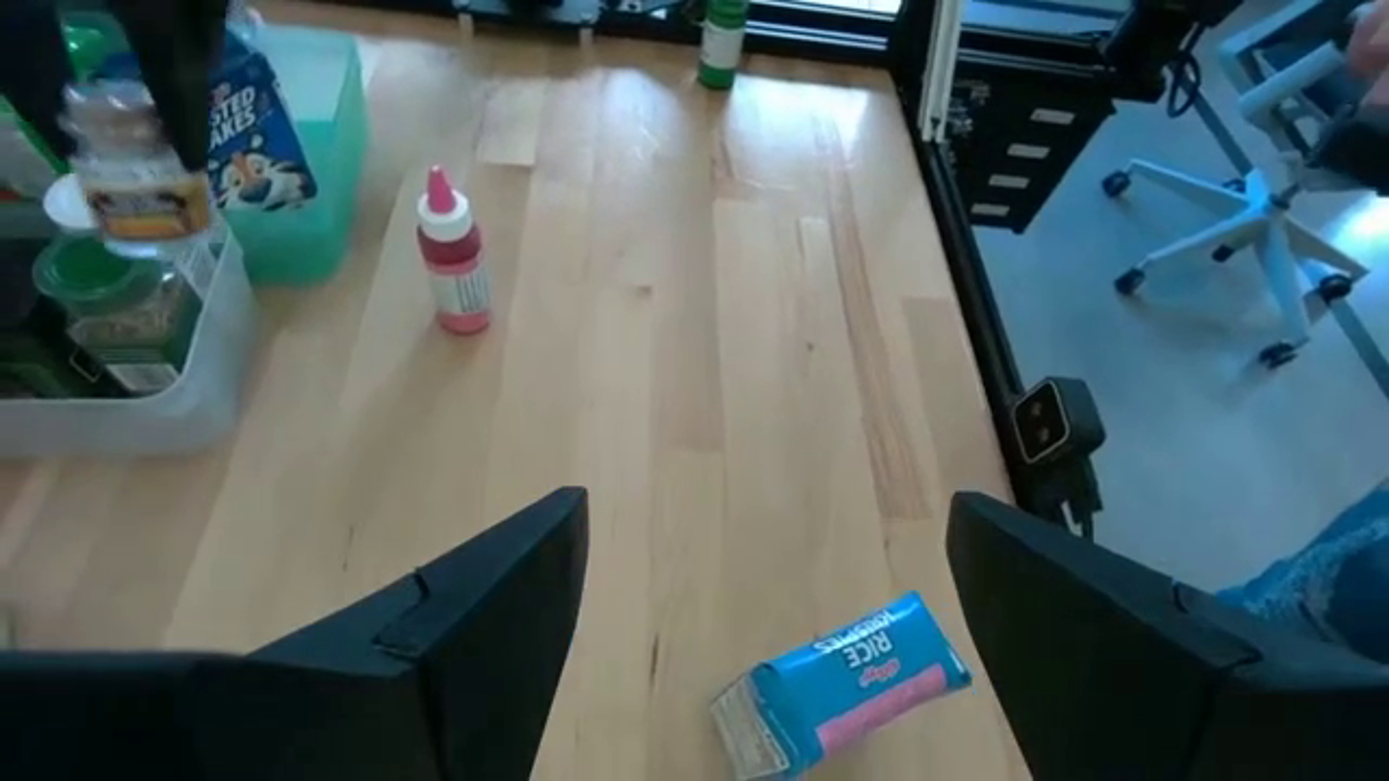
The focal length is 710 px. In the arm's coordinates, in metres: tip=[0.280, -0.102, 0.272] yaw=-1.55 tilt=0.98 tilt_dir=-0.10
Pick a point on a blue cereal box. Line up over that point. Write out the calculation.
Blue cereal box: at (836, 686)
Going straight down, the gripper lands at: (623, 770)
Error right in the picture ≈ 0.064 m
Error up in the picture ≈ 0.012 m
Picture right, in the arm's axes = (cos(yaw), sin(yaw)) = (cos(-1.55), sin(-1.55)) = (0.021, -1.000)
Picture up, in the arm's axes = (-sin(yaw), cos(yaw)) = (1.000, 0.021)
Move = error right × picture right + error up × picture up = 0.064 × (0.021, -1.000) + 0.012 × (1.000, 0.021) = (0.013, -0.064) m
Target = tip + move = (0.280, -0.102) + (0.013, -0.064) = (0.293, -0.166) m
Length of the move = √(0.013² + (-0.064)²) = 0.065 m
Already lined up (within 0.02 m)? 0.065 ≥ 0.02, so no
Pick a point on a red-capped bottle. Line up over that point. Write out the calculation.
Red-capped bottle: at (450, 237)
Going straight down, the gripper lands at: (623, 770)
Error right in the picture ≈ -0.119 m
Error up in the picture ≈ 0.250 m
Picture right, in the arm's axes = (cos(yaw), sin(yaw)) = (cos(-1.55), sin(-1.55)) = (0.021, -1.000)
Picture up, in the arm's axes = (-sin(yaw), cos(yaw)) = (1.000, 0.021)
Move = error right × picture right + error up × picture up = -0.119 × (0.021, -1.000) + 0.250 × (1.000, 0.021) = (0.248, 0.124) m
Target = tip + move = (0.280, -0.102) + (0.248, 0.124) = (0.528, 0.022) m
Length of the move = √(0.248² + 0.124²) = 0.277 m
Already lined up (within 0.02 m)? 0.277 ≥ 0.02, so no
